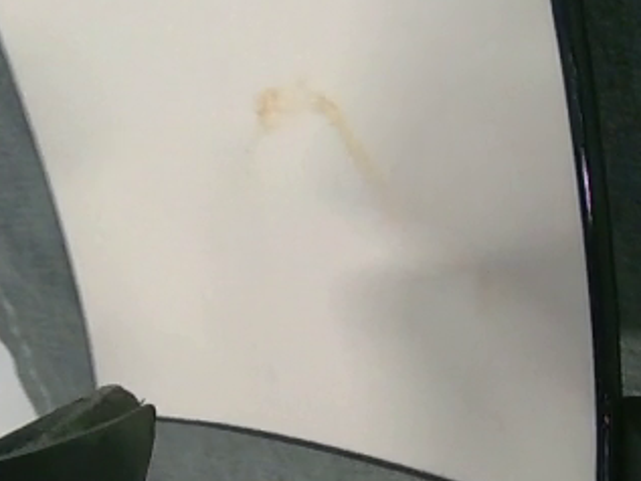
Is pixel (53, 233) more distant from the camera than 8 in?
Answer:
Yes
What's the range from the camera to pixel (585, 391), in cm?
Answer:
17.4 cm
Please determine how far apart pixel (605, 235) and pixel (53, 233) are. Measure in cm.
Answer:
24.2 cm
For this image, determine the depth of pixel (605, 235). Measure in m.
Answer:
0.165 m
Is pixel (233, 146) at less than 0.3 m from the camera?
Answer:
Yes
